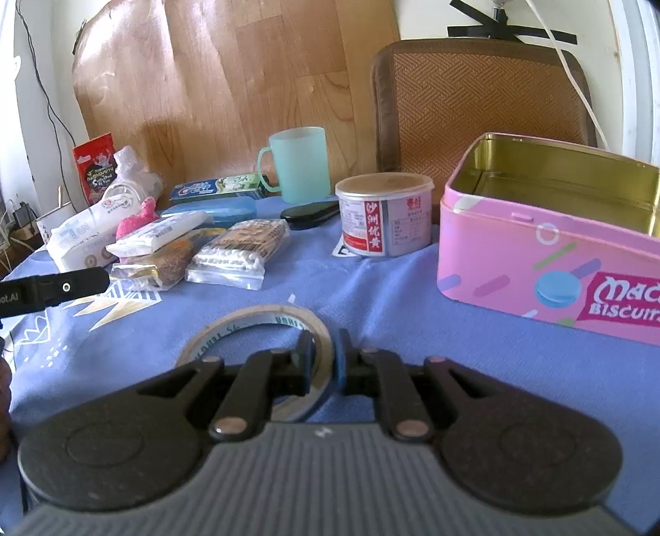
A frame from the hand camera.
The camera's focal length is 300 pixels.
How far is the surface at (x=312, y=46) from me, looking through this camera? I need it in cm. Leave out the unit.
39.6
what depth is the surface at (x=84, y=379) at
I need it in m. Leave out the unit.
0.160
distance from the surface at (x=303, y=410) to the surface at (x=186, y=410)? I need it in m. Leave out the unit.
0.063
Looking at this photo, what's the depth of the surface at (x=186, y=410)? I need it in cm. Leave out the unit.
5.8
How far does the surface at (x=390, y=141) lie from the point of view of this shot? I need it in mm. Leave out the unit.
423
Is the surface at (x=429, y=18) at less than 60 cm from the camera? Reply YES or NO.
YES
